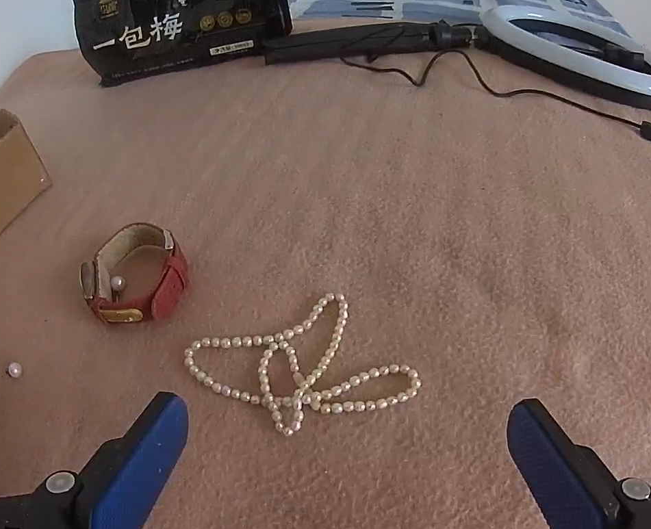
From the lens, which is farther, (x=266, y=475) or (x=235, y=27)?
(x=235, y=27)

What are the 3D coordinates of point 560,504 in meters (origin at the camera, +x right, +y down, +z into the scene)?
(0.051, 0.052, 0.071)

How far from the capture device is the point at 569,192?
0.23 meters

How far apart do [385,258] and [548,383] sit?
10.0cm

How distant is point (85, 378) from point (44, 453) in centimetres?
4.5

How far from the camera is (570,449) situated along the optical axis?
76 mm

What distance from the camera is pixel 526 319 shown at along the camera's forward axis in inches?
7.07

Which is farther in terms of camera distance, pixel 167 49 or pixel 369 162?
pixel 167 49

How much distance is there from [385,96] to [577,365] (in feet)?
0.82

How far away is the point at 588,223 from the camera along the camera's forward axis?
0.21m

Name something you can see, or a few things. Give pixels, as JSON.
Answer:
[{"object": "pearl necklace", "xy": [303, 374]}, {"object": "watch", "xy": [135, 285]}]

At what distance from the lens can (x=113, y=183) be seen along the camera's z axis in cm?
28.1

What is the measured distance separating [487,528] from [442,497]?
22 mm

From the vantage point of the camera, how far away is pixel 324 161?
267 mm

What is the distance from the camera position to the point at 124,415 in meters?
0.17

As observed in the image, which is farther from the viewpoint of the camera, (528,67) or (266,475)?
(528,67)

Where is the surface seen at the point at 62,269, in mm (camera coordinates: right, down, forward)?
(-166, 2, 229)

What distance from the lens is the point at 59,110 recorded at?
40.0 centimetres
